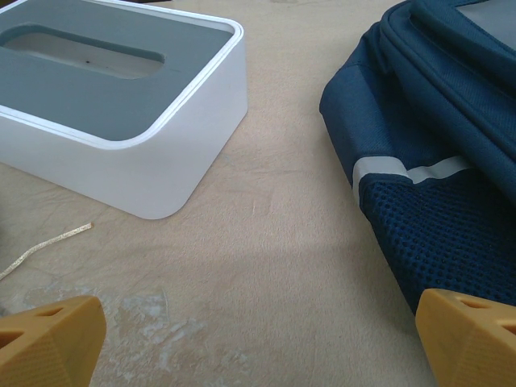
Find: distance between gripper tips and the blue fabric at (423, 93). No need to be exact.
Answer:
14 cm from the fingertips.
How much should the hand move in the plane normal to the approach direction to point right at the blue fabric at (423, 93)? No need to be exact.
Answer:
You'd move 8 cm right and 5 cm up.
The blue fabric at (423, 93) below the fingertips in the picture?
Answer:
No.
